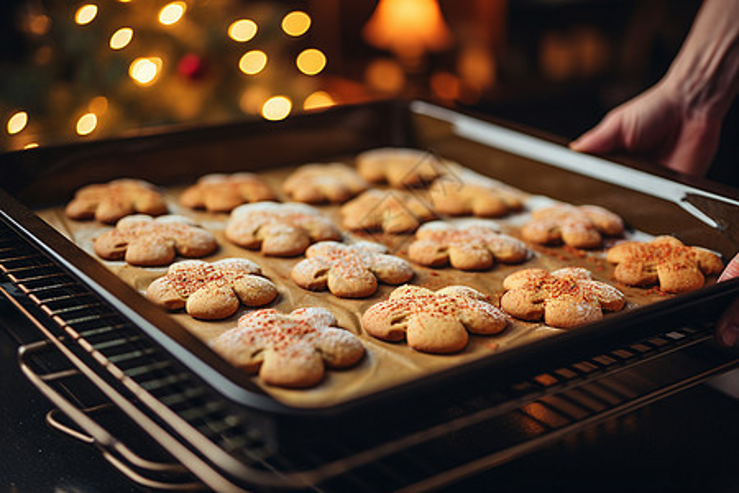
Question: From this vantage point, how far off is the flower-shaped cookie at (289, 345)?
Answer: about 58.8 centimetres

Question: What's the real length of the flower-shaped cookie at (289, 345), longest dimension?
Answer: about 7.5 centimetres

